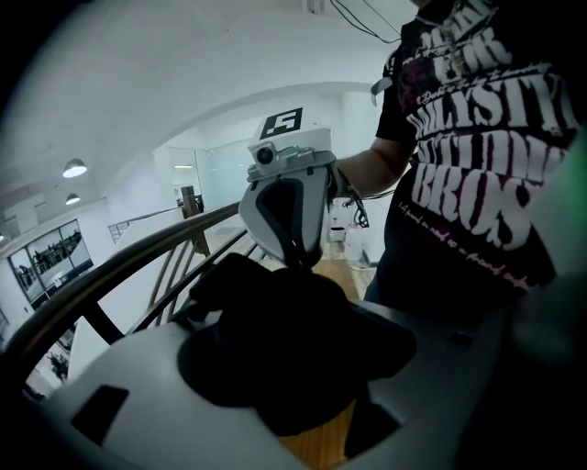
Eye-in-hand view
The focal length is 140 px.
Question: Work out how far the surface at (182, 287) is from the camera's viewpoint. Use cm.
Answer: ~46.2 centimeters.

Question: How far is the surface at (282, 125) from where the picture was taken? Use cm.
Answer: ~13.2 centimeters.

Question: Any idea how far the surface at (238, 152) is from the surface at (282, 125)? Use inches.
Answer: ~158.1 inches.

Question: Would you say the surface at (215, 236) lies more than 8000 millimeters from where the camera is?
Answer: No.

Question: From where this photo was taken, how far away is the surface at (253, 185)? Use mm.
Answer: ~144 millimeters.

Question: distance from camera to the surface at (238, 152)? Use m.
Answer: ~3.255 meters.

